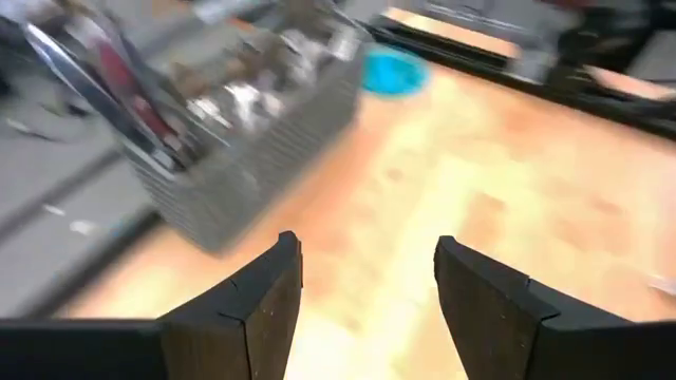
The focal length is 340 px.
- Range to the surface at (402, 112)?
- The surface at (402, 112) sits about 56.4 cm away.
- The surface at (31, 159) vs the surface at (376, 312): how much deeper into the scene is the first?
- My estimate is 118.4 cm.
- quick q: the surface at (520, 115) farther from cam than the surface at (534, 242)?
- Yes.
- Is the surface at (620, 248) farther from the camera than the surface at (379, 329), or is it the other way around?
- My answer is the surface at (620, 248).
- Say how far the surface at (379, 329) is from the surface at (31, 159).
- It comes to 189.2 cm.
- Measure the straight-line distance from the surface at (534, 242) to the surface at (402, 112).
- Somewhere around 27.8 cm.
